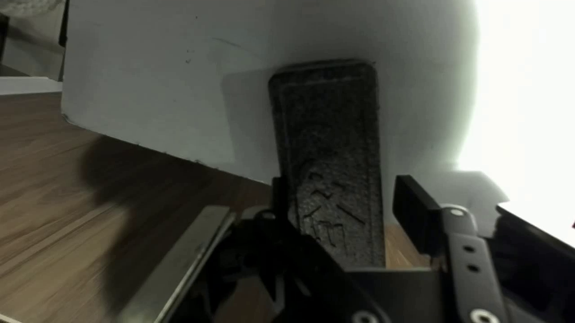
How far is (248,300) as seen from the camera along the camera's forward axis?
51.2cm

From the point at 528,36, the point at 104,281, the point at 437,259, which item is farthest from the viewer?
the point at 104,281

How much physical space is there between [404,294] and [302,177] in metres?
0.076

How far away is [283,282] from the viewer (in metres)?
0.107

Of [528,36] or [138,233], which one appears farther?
[138,233]

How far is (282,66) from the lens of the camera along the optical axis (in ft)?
0.580

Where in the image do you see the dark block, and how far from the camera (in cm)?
(325, 125), 14.9 cm

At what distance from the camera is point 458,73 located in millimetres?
169

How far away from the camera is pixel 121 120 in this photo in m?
0.194

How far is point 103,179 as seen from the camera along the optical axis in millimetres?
674

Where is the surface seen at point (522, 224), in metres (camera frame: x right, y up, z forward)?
(0.083, -0.022, 0.116)

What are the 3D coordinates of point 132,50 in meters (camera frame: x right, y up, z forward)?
(-0.086, 0.062, 0.184)

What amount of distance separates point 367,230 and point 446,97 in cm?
8.2

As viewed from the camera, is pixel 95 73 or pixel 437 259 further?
pixel 95 73

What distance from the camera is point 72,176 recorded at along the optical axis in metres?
0.639

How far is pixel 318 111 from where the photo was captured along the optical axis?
147 millimetres

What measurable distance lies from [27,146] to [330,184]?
30.27 inches

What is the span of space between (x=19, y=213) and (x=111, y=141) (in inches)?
15.85
